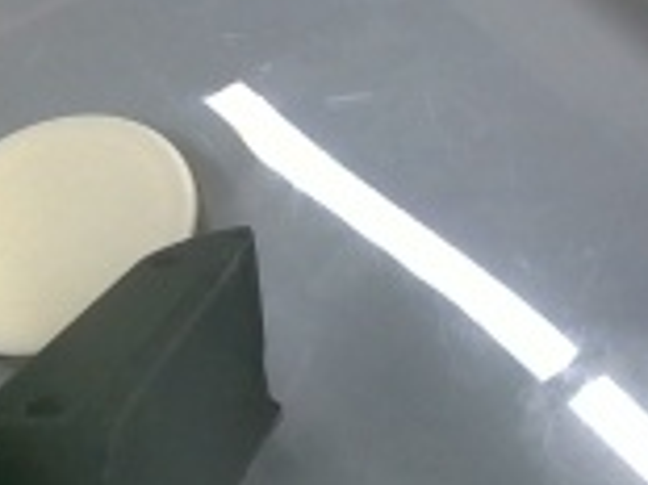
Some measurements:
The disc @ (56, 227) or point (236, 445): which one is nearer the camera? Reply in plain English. Comparing the disc @ (56, 227) and point (236, 445), the smaller distance from the camera belongs to point (236, 445).
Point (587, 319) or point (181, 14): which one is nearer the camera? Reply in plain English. Comparing point (587, 319) and point (181, 14), the smaller distance from the camera belongs to point (587, 319).
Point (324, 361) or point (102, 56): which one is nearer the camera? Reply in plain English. Comparing point (324, 361) and point (102, 56), the smaller distance from the camera belongs to point (324, 361).
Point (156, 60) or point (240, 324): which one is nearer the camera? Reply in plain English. Comparing point (156, 60) and point (240, 324), the smaller distance from the camera belongs to point (240, 324).
